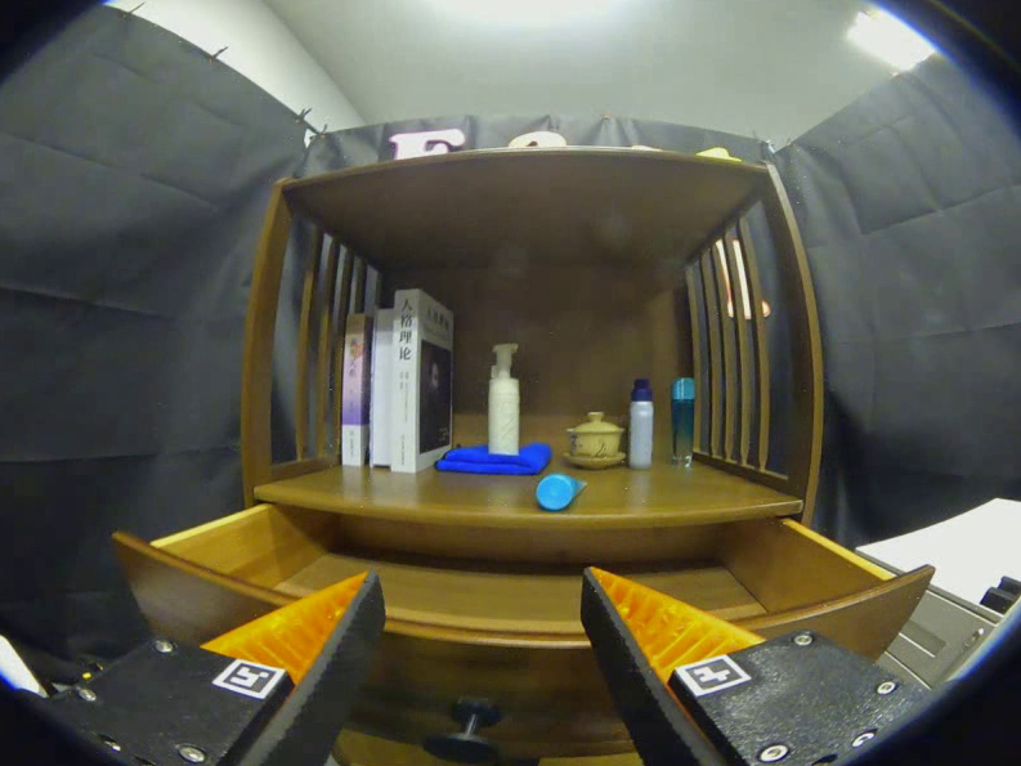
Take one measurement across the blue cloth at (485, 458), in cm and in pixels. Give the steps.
True span ≈ 14.3 cm
Edge pixels: (440, 458), (550, 458)
Span in the image = 550 - 440 = 110 px
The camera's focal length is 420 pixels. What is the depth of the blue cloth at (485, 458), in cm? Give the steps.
Distance from the camera = focal length × true span / span in the image = 420 × 14.3 / 110 = 54.6 cm
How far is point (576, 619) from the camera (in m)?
0.32
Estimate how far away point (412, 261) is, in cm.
66.1
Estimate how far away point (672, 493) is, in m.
0.38
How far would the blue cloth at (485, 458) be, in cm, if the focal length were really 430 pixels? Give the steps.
Distance from the camera = focal length × true span / span in the image = 430 × 14.3 / 110 = 55.9 cm
